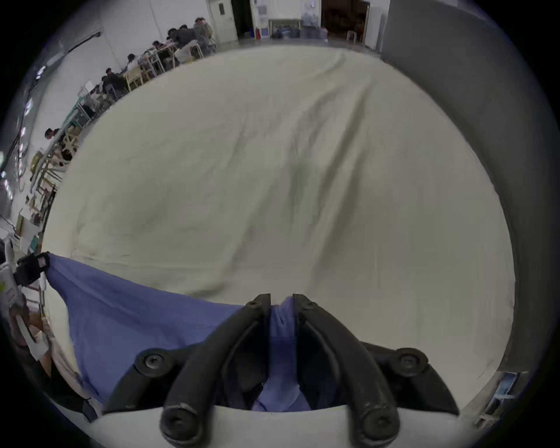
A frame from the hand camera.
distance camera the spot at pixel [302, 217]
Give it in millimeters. 174 mm
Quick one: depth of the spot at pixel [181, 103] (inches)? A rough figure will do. 12 in
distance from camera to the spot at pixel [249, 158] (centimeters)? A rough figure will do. 21 cm
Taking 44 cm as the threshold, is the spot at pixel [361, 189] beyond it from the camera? No
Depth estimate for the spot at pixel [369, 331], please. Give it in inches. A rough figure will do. 5 in
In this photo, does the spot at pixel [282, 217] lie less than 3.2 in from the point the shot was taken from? No
